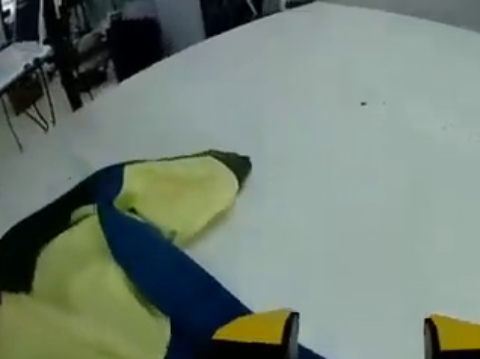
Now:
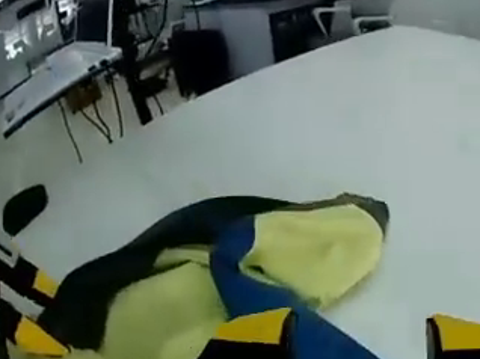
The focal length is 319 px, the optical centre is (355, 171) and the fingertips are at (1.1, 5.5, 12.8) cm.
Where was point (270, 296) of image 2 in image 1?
[135, 227]
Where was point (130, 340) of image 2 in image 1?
[51, 281]
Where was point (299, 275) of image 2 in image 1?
[163, 213]
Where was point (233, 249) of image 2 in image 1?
[109, 193]
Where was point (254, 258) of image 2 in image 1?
[128, 200]
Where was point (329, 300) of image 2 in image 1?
[186, 234]
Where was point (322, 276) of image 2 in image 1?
[180, 214]
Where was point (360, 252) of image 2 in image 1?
[213, 194]
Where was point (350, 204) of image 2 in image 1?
[208, 156]
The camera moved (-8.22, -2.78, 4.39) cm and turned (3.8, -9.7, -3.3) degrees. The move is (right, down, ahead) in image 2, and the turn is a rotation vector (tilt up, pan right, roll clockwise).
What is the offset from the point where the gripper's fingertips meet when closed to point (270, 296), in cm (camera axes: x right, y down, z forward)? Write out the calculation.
Match in image 1: (135, 227)
Lens distortion: too large to triangulate
Depth by eye ≈ 17.7 cm
Right of the camera ≈ -5.1 cm
Down from the camera ≈ 7.6 cm
From the fingertips = (right, down, depth) - fingertips = (-5.1, 7.6, 17.7) - (1.1, 5.5, 12.8) = (-6.2, 2.1, 4.9) cm
Between the fingers? no
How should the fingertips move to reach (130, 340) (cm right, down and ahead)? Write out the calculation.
Match in image 1: (51, 281)
Lens distortion: too large to triangulate
Depth by eye ≈ 16.5 cm
Right of the camera ≈ -16.5 cm
Down from the camera ≈ 12.4 cm
From the fingertips = (right, down, depth) - fingertips = (-16.5, 12.4, 16.5) - (1.1, 5.5, 12.8) = (-17.6, 6.9, 3.7) cm
Between the fingers? no
